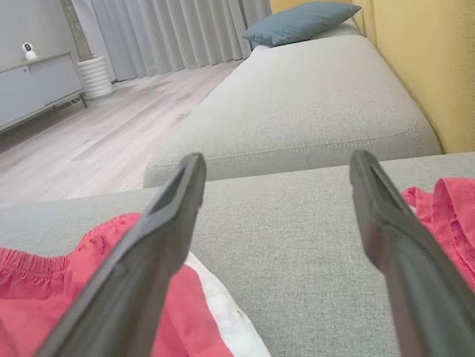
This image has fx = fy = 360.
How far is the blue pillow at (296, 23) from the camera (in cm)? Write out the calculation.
True size ≈ 52.2 cm
Opposite edges: (251, 40), (352, 4)
Size in pixels = √((352 − 251)² + (40 − 4)²) = 107 px
Distance = focal length × true size ÷ size in pixels = 360 × 52.2 ÷ 107 = 175.6 cm
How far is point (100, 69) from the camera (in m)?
3.375
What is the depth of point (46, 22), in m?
3.238
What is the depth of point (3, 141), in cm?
261.8
